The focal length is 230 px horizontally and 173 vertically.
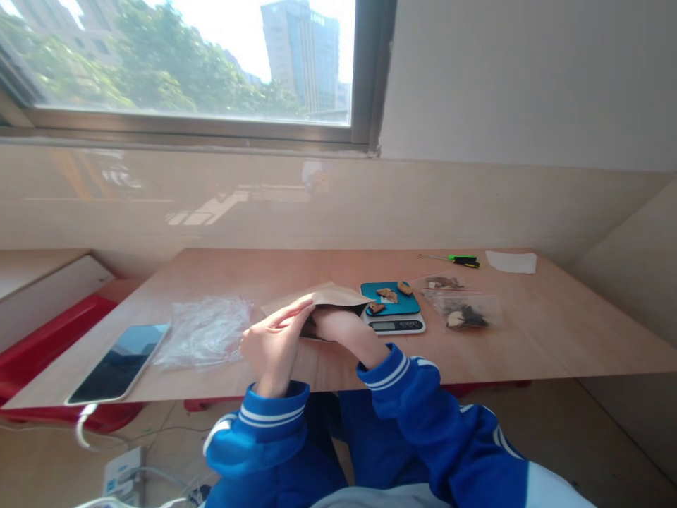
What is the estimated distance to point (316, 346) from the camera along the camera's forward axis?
0.459m

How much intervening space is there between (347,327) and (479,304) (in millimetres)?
397

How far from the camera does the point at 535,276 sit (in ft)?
2.036

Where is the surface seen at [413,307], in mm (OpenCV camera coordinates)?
(175, 166, 504)

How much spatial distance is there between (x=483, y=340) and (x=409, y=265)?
32.2cm

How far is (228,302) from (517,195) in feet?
3.184

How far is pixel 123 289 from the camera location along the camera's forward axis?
888 mm

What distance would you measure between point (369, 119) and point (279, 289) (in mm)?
576

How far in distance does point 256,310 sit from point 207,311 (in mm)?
97

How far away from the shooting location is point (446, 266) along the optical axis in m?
0.677

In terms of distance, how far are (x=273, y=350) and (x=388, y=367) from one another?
0.447 feet

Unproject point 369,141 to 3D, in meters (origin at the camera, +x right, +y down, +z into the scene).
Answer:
(0.076, -0.358, 0.535)

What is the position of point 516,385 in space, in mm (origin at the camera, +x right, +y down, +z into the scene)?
(757, 747, 871)

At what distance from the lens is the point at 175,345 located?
0.445 m

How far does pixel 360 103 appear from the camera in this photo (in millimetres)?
481

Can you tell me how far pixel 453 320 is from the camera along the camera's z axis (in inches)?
18.69

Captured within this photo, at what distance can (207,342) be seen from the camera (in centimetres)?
45.9

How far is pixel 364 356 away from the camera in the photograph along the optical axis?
27.3cm
